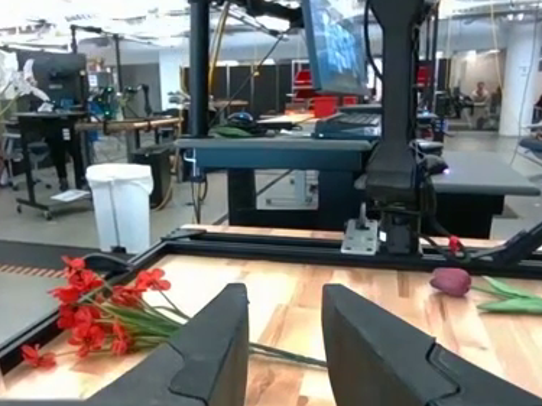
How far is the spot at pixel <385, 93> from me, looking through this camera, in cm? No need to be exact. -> about 62 centimetres
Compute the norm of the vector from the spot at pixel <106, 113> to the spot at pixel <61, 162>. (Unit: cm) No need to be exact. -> about 67 centimetres
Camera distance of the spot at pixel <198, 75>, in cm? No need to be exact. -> about 114 centimetres
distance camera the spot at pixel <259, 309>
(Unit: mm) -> about 548 millimetres
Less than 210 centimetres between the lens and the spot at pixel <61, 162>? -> no
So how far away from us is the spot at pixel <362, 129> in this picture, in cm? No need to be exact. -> about 110 centimetres
